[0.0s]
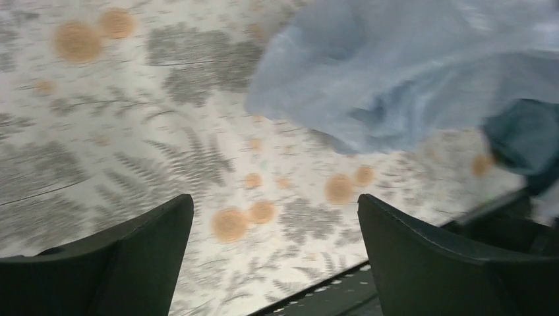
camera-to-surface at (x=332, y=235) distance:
37.0 cm
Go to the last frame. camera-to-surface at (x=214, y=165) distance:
31.7 cm
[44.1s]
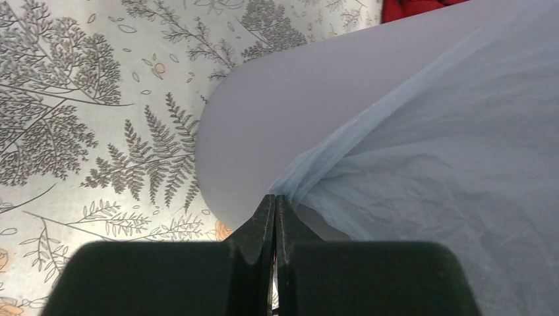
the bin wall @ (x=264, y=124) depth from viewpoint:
18.9 cm
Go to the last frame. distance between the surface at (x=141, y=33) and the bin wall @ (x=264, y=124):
11.2 cm
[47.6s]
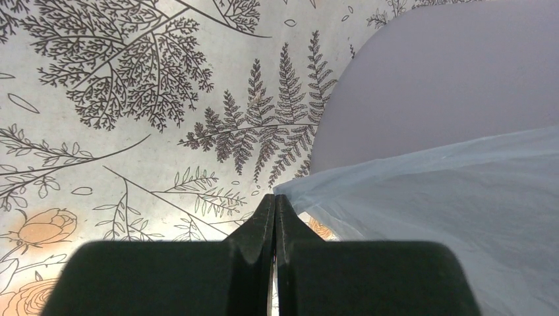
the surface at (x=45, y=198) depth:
11.0 cm
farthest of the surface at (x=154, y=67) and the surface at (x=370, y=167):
the surface at (x=370, y=167)
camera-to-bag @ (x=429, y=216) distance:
15.4 cm
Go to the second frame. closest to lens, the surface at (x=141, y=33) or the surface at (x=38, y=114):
the surface at (x=38, y=114)
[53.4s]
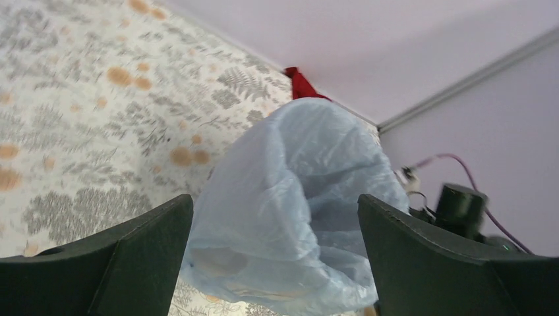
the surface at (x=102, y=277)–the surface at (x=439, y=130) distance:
108.1 cm
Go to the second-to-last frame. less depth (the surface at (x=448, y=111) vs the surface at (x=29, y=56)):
the surface at (x=29, y=56)
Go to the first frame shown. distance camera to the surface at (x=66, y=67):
26.7 cm
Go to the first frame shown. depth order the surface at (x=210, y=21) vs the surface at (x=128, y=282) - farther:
the surface at (x=210, y=21)
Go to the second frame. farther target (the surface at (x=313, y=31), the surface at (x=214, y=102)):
the surface at (x=313, y=31)
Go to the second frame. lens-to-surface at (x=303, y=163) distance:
15.0 cm
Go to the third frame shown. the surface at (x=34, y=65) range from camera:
9.3 cm
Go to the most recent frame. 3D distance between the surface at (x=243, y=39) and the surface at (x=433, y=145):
71.7 cm
